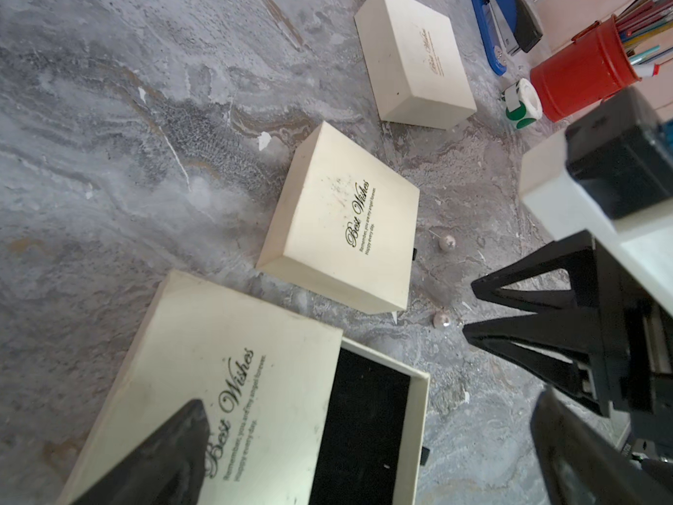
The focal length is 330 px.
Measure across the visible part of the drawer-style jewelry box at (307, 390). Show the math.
Physical size ≈ 14.3 cm
Edges: (112, 388), (427, 392)
Size in the image = sqrt((427 - 112)^2 + (392 - 388)^2) = 315 px
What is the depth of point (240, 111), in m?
0.191
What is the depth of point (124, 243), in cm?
14.2
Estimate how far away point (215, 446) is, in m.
0.114
